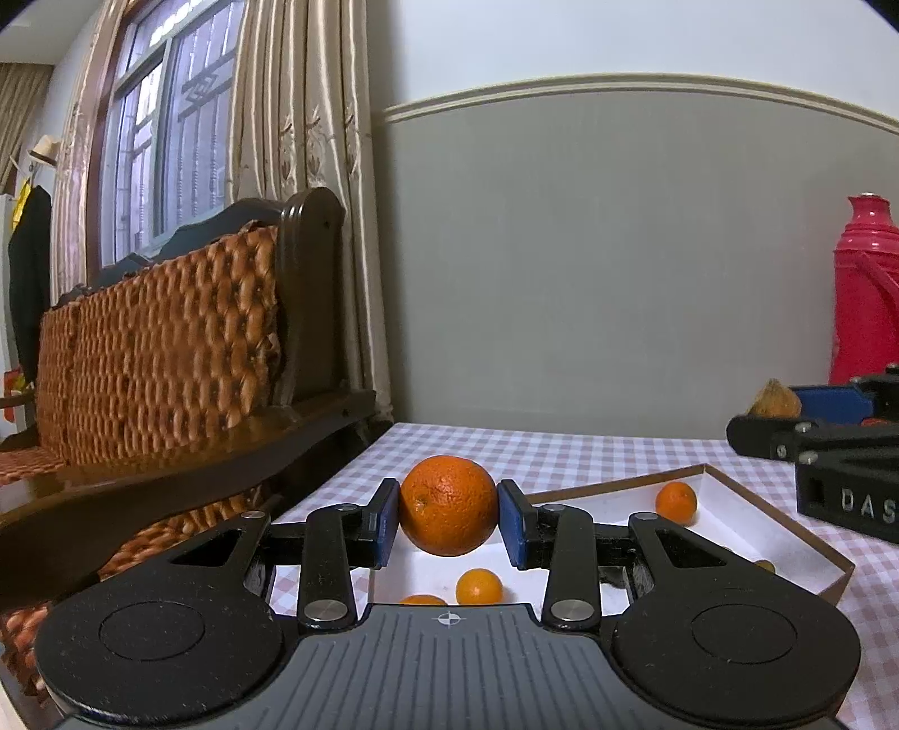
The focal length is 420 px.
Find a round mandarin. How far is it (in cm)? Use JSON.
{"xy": [675, 503], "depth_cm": 33.2}
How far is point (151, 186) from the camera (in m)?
1.029
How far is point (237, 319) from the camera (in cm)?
58.2
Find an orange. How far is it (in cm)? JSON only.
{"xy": [448, 497], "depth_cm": 13.4}
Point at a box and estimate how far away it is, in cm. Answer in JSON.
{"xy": [735, 518], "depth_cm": 31.3}
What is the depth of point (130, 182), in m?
1.316
